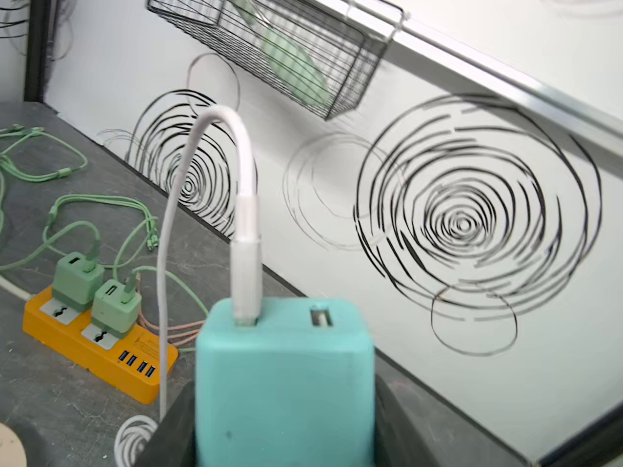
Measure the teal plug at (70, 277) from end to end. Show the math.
Actual size ≈ 4.6 cm
Edge pixels: (55, 270), (96, 291)
Size in the image = √((96 − 55)² + (291 − 270)²) = 46 px
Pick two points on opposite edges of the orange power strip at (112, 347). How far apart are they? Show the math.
Actual size ≈ 15.3 cm
Edge pixels: (31, 298), (158, 375)
Size in the image = √((158 − 31)² + (375 − 298)²) = 149 px
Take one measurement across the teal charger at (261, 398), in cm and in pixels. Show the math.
Actual size ≈ 3.8 cm
Edge pixels: (196, 398), (373, 398)
Size in the image = 373 − 196 = 177 px
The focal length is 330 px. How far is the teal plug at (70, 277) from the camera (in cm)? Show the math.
Depth = focal length × actual size ÷ size in the image = 330 × 4.6 ÷ 46 = 33.0 cm
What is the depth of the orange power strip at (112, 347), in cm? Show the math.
Depth = focal length × actual size ÷ size in the image = 330 × 15.3 ÷ 149 = 33.9 cm
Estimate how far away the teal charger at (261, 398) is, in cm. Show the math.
Depth = focal length × actual size ÷ size in the image = 330 × 3.8 ÷ 177 = 7.1 cm
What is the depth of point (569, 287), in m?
0.454
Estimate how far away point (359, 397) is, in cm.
6.9
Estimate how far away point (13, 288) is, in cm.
35.2
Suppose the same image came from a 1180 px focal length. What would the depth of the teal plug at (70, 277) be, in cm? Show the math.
Depth = focal length × actual size ÷ size in the image = 1180 × 4.6 ÷ 46 = 118.0 cm
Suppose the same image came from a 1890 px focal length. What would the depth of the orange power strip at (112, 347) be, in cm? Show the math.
Depth = focal length × actual size ÷ size in the image = 1890 × 15.3 ÷ 149 = 194.1 cm
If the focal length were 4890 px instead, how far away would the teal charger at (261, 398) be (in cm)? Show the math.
Depth = focal length × actual size ÷ size in the image = 4890 × 3.8 ÷ 177 = 105.0 cm
